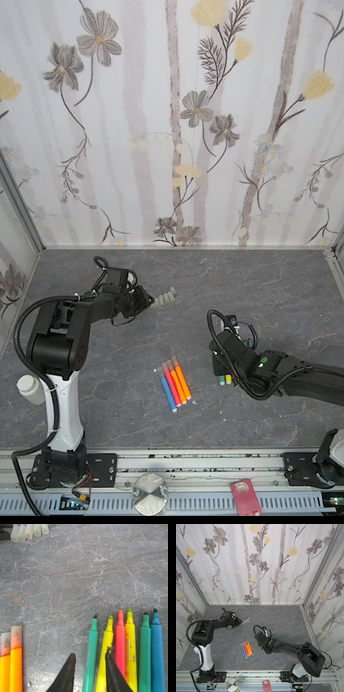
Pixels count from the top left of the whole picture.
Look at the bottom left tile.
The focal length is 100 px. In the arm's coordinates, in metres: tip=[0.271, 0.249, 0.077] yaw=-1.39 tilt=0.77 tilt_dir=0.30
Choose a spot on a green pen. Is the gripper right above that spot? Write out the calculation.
Green pen: pixel (93, 640)
Going straight down, the gripper lands at: (92, 650)
Error right in the image ~ 0.002 m
Error up in the image ~ 0.015 m
Image right, in the arm's axes = (cos(yaw), sin(yaw)) = (cos(-1.39), sin(-1.39)) = (0.180, -0.984)
Image up, in the arm's axes = (-sin(yaw), cos(yaw)) = (0.984, 0.180)
Move = error right * image right + error up * image up = 0.002 * (0.180, -0.984) + 0.015 * (0.984, 0.180) = (0.015, 0.001) m
Goal = tip + move = (0.271, 0.249) + (0.015, 0.001) = (0.286, 0.250) m
Distance to move = sqrt(0.015**2 + 0.001**2) = 0.015 m
Lined up (within 0.02 m)? 0.015 < 0.02, so yes
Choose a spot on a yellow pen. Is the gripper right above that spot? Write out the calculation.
Yellow pen: pixel (109, 631)
Going straight down, the gripper lands at: (92, 650)
Error right in the image ~ 0.028 m
Error up in the image ~ 0.026 m
Image right, in the arm's axes = (cos(yaw), sin(yaw)) = (cos(-1.39), sin(-1.39)) = (0.180, -0.984)
Image up, in the arm's axes = (-sin(yaw), cos(yaw)) = (0.984, 0.180)
Move = error right * image right + error up * image up = 0.028 * (0.180, -0.984) + 0.026 * (0.984, 0.180) = (0.031, -0.023) m
Goal = tip + move = (0.271, 0.249) + (0.031, -0.023) = (0.302, 0.226) m
Distance to move = sqrt(0.031**2 + (-0.023)**2) = 0.039 m
Lined up (within 0.02 m)? 0.039 >= 0.02, so no
